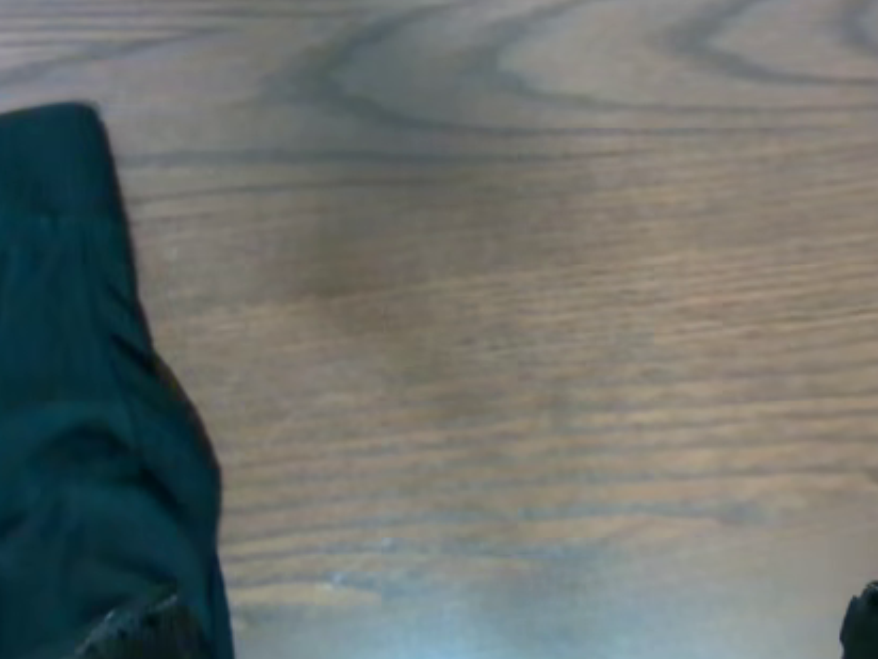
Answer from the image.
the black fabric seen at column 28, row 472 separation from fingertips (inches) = 10.7
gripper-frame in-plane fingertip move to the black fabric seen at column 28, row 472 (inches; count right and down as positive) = -7.9, 3.3
